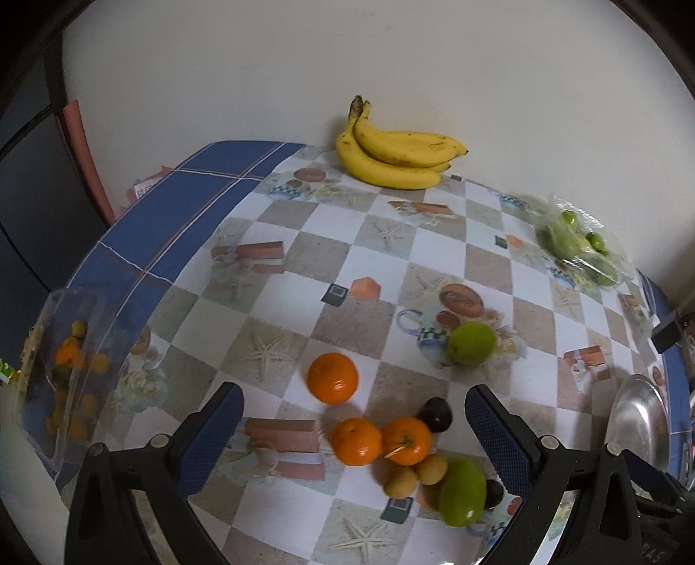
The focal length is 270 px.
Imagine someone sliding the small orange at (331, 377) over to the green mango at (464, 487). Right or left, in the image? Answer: right
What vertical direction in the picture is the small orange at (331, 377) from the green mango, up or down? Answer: up
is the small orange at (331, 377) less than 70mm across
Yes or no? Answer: Yes
